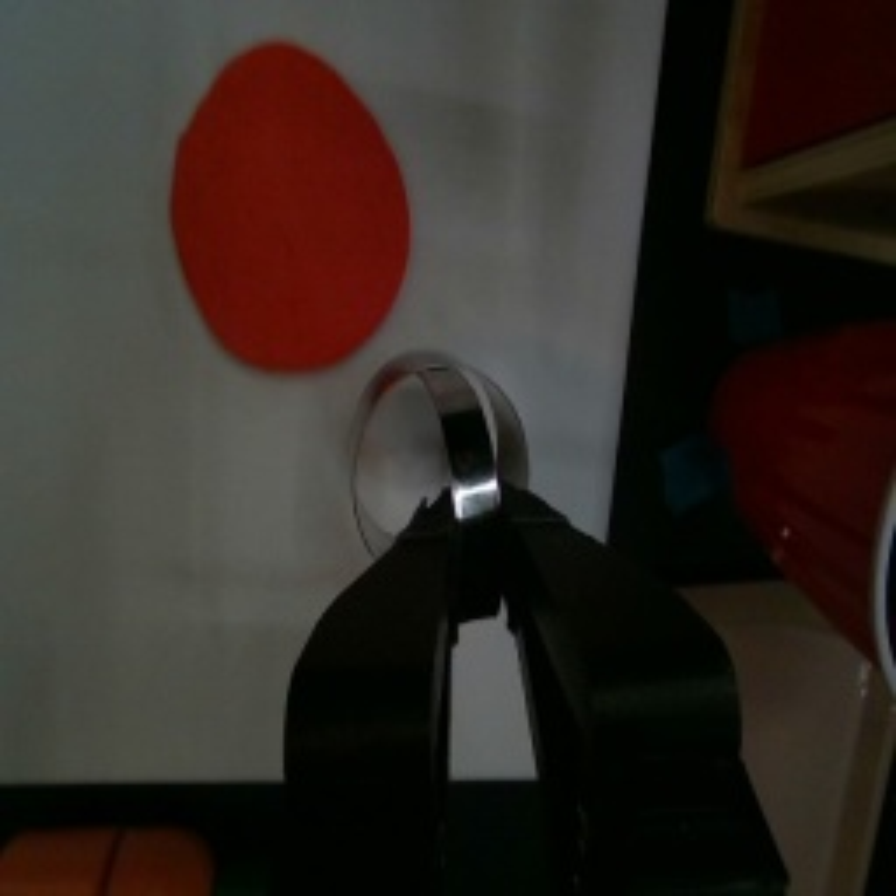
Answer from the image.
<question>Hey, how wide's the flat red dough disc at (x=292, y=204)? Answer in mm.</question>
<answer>I'd put it at 92 mm.</answer>
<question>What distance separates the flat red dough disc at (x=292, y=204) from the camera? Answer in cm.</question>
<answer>It's 22.0 cm away.</answer>
